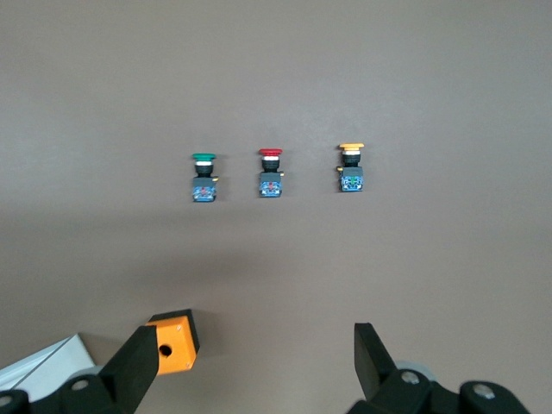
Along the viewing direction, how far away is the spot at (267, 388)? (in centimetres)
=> 62.0 cm, roughly.
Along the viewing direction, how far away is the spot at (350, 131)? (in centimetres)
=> 56.0 cm, roughly.
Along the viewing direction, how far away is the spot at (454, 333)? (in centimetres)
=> 60.9 cm, roughly.
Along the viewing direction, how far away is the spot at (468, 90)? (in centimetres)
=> 55.2 cm, roughly.
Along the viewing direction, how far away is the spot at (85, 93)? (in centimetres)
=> 54.9 cm, roughly.
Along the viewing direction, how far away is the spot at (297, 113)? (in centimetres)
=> 55.6 cm, roughly.
